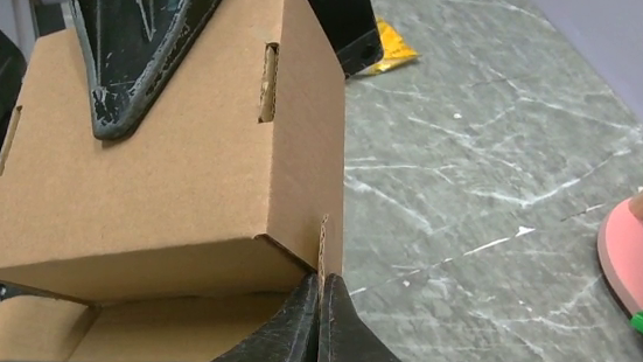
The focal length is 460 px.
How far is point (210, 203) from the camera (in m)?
0.13
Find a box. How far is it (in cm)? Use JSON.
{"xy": [208, 203], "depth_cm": 12.9}
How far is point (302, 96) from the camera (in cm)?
15.6
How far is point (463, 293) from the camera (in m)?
0.47
